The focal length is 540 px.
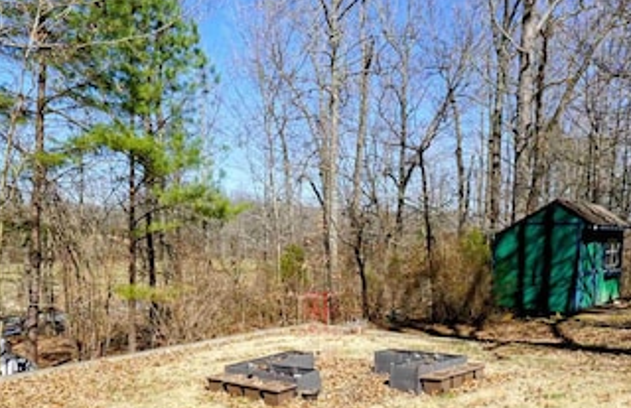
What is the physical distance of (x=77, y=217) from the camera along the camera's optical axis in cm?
1096

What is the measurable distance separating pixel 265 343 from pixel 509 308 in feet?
19.2

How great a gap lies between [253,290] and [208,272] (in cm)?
127

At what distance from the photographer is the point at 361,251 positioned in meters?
14.1

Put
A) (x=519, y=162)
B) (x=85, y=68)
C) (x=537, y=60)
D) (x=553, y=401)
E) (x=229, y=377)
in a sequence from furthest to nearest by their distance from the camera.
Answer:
1. (x=537, y=60)
2. (x=519, y=162)
3. (x=85, y=68)
4. (x=229, y=377)
5. (x=553, y=401)

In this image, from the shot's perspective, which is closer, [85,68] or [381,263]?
[85,68]

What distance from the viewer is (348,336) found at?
34.3 ft

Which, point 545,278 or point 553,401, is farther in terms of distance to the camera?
point 545,278

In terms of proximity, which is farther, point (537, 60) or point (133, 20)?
point (537, 60)

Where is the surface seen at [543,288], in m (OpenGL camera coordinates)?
(5.22, -1.94, -11.65)

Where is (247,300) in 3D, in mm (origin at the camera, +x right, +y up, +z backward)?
(-1453, -2213, -12262)

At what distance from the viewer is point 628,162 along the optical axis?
2119cm

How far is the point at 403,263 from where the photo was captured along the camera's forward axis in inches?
509

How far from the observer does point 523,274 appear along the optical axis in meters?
12.0

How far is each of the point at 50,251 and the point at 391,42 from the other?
11.9 m

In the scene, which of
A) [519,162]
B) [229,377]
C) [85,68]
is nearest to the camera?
[229,377]

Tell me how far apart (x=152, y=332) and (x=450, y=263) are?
6.40 metres

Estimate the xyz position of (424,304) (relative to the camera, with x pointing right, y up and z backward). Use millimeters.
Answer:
(2612, -2391, -12352)

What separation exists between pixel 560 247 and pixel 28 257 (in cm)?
1055

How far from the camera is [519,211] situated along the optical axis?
43.5 ft

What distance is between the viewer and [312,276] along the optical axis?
13.9m

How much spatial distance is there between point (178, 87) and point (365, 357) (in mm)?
6729

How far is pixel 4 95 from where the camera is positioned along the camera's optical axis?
9120mm
